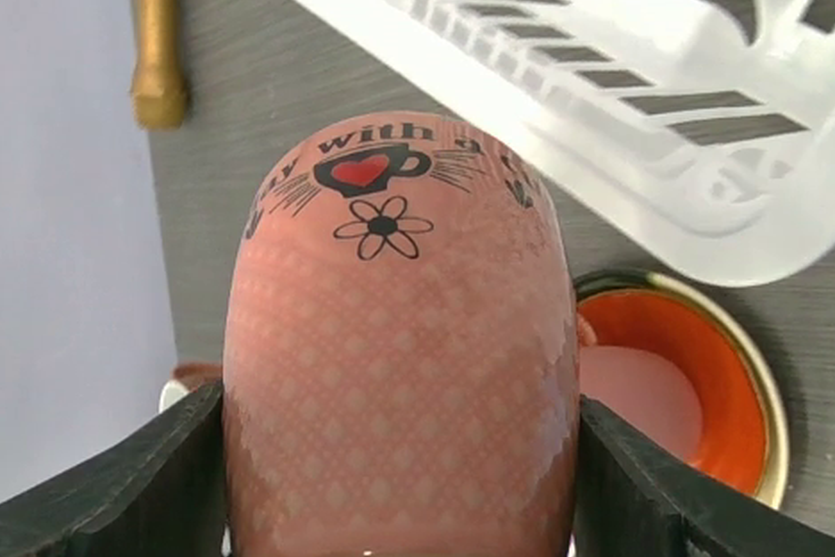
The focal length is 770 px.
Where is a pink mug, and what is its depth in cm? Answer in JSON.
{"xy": [398, 340], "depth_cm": 10.9}
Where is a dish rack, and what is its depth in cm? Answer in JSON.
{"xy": [719, 111], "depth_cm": 25.7}
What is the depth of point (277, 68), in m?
0.58
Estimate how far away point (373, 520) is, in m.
0.10
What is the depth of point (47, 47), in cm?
77.0
